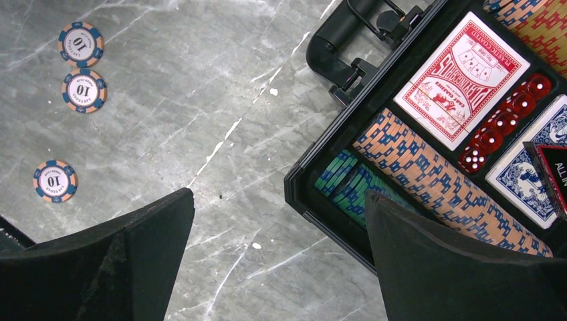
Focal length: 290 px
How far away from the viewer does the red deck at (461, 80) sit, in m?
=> 0.230 metres, roughly.
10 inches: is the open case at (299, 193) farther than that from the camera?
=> no
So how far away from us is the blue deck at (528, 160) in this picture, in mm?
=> It's roughly 234 millimetres from the lens.
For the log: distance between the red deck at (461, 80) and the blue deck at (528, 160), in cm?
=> Estimated: 8.6 centimetres.
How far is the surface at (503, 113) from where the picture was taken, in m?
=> I'd say 0.235 metres.
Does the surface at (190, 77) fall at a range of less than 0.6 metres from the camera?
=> yes
